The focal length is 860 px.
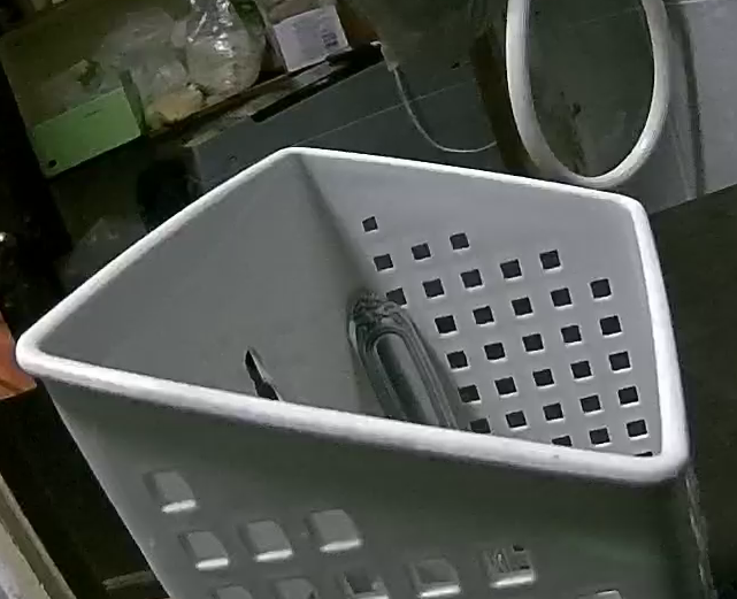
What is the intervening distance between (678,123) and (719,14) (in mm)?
159

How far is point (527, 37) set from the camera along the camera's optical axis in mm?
701

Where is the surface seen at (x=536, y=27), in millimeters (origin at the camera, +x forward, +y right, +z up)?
(839, 164, 281)

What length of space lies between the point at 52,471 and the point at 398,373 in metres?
1.636

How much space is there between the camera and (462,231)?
189 mm

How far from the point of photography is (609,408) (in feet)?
0.609

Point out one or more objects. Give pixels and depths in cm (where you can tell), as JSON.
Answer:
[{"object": "white perforated basket", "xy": [420, 517]}, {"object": "grey utensil handle", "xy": [397, 368], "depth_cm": 19.1}]

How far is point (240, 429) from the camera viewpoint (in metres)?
0.094

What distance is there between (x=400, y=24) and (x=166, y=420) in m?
0.689

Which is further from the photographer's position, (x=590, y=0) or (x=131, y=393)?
(x=590, y=0)

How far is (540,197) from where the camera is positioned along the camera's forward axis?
18.3 centimetres

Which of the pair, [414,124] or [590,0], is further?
[414,124]

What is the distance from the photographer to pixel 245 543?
10.3 cm

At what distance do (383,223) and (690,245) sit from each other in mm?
412

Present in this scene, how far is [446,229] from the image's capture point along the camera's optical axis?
0.189m

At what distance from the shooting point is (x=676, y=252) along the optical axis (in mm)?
542

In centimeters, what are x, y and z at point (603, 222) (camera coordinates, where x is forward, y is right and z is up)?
(18.0, 5.0, 1.7)

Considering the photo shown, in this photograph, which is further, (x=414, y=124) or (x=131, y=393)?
(x=414, y=124)
